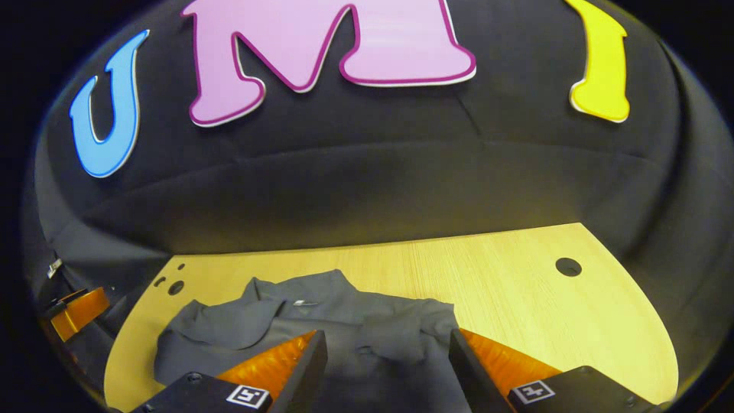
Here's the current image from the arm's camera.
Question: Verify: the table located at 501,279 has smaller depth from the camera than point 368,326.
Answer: No.

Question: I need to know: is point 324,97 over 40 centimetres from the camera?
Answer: No.

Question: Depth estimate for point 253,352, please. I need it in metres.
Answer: 0.260 metres.

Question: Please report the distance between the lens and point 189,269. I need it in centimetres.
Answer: 50.1 centimetres.

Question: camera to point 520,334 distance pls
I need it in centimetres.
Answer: 23.9 centimetres.

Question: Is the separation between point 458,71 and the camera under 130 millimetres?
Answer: No.

